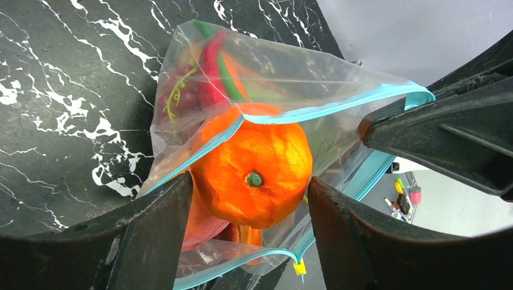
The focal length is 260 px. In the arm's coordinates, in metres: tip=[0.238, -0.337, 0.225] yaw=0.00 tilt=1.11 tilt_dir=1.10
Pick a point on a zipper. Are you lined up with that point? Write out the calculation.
Zipper: pixel (339, 106)
Going straight down, the gripper lands at: (248, 180)
Error right in the image ≈ 0.012 m
Error up in the image ≈ 0.036 m
Image right, in the arm's axes = (cos(yaw), sin(yaw)) = (cos(0.00), sin(0.00)) = (1.000, 0.000)
Image up, in the arm's axes = (-sin(yaw), cos(yaw)) = (0.000, 1.000)
Move = error right · image right + error up · image up = 0.012 · (1.000, 0.000) + 0.036 · (0.000, 1.000) = (0.012, 0.036) m
Goal = tip + move = (0.238, -0.337) + (0.012, 0.036) = (0.250, -0.301) m
Length of the move = √(0.012² + 0.036²) = 0.038 m
Lined up (within 0.02 m)? 0.038 ≥ 0.02, so no
